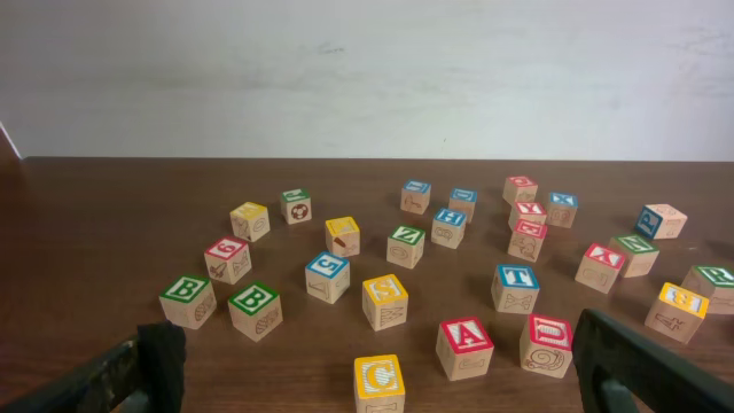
Q: Please determine how far apart the surface at (459, 117) and the surface at (111, 211) are.
A: Around 0.506 m.
Q: Taking depth into account, what's the distance between the surface at (506, 69) and the surface at (463, 335)?
A: Around 0.434 m.
Q: What's the camera depth reading for the surface at (84, 291)?
A: Around 0.343 m.
Q: Can you tell how far the surface at (463, 335) is from the camera?
A: Around 0.269 m.
Q: Work out how far the surface at (251, 139) is from the camera's viewpoint.
A: Around 0.602 m.
